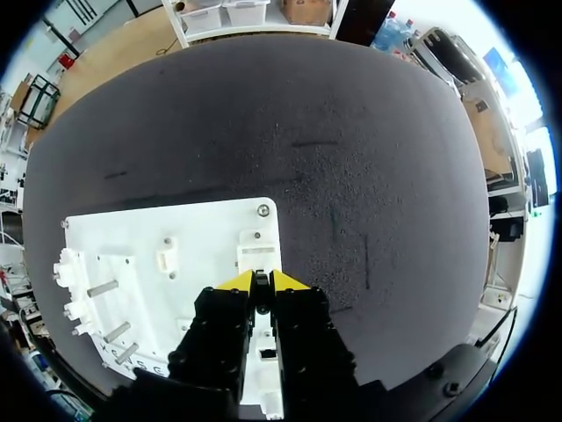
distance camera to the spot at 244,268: 0.122 meters.
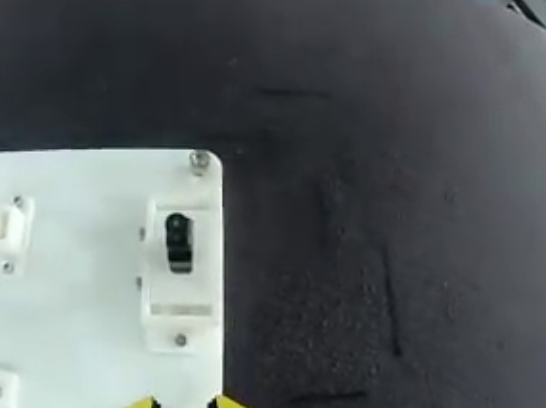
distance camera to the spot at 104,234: 0.164 meters.
